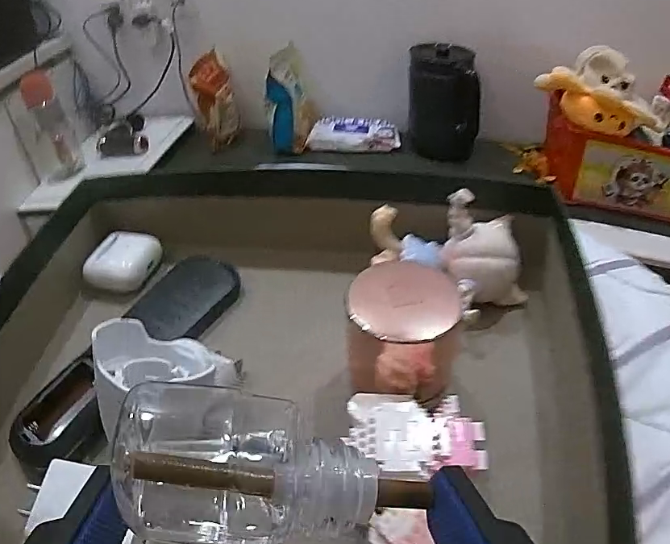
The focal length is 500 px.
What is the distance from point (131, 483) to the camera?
3.67 inches

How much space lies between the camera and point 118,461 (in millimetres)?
95

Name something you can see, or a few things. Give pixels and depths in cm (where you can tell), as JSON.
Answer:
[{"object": "dark tray", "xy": [600, 375], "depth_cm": 16.2}, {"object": "clear glass bottle", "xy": [221, 472]}]

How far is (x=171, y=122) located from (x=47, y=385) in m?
1.07

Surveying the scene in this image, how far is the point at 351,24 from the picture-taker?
3.185ft

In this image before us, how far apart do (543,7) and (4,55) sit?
116.1 centimetres

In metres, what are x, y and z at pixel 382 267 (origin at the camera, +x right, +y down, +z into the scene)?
(0.019, -0.002, 0.202)

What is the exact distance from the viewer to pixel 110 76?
3.649 ft

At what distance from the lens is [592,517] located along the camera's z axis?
0.14 m

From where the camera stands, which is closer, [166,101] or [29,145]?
[29,145]

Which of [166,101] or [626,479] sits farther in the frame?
[166,101]

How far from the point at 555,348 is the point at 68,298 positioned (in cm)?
26.9

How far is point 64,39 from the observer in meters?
1.04

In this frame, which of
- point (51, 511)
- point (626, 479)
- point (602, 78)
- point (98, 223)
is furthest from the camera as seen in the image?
point (602, 78)

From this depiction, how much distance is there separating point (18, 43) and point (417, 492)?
126.2 cm

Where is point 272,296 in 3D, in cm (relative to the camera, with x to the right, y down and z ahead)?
(-3.4, 1.3, 26.6)

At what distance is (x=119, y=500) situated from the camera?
0.09 m

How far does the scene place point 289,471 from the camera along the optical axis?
0.328 ft
